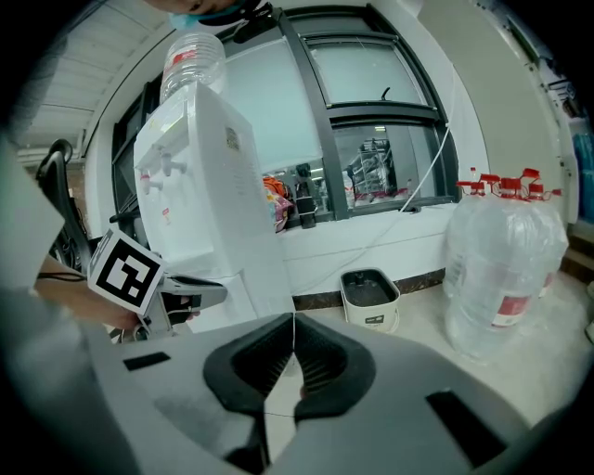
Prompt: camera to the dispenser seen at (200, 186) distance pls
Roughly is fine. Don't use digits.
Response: twenty-one centimetres

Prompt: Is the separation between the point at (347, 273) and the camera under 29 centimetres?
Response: no

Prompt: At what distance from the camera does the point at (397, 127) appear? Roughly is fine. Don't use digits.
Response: seventy-three centimetres

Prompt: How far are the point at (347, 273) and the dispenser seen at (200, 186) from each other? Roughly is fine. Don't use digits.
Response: fifty-seven centimetres

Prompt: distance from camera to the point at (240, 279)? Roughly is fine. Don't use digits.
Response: twenty-seven centimetres

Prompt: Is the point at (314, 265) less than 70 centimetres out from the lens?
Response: yes

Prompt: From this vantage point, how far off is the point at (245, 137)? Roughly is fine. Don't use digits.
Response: thirty-six centimetres

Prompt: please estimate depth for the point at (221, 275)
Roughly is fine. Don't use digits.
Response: twenty-five centimetres

